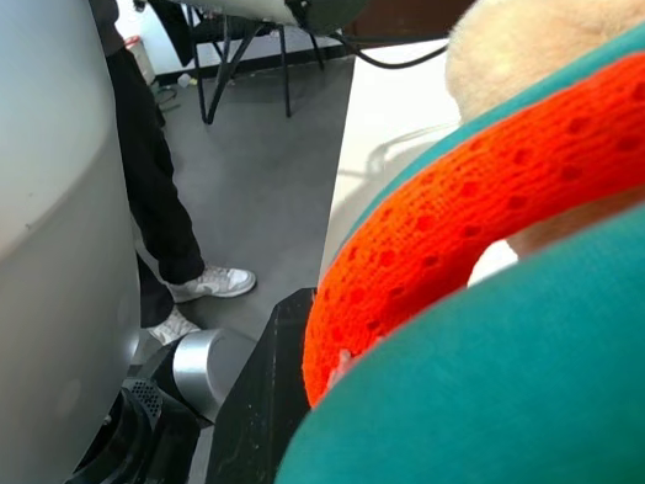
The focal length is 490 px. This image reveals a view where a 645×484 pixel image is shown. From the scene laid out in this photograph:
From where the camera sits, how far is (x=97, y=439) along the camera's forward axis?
0.855 ft

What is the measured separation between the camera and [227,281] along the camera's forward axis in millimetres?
1305

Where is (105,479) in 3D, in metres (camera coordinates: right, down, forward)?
(-0.124, 0.136, 0.264)

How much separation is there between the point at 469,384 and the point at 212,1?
33.5 centimetres

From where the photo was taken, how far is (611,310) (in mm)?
50

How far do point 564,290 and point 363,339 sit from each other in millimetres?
25

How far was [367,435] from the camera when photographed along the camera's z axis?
5.4cm

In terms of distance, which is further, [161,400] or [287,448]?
[161,400]

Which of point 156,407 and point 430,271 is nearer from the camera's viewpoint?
point 430,271

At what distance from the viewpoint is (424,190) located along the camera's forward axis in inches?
2.29

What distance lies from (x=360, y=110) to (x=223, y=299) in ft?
2.931

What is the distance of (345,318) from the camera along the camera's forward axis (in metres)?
0.064

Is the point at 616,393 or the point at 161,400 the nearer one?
the point at 616,393

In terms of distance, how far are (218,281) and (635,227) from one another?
1298 millimetres

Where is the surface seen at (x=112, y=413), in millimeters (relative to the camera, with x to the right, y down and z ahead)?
(-121, 98, 269)

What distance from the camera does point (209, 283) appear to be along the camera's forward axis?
1.305m

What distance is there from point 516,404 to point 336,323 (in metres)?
0.024

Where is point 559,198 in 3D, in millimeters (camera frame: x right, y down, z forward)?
(28, -5, 58)

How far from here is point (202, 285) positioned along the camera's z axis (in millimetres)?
1303

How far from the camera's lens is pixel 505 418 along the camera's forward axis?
0.051m

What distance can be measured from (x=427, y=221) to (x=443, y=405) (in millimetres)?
21
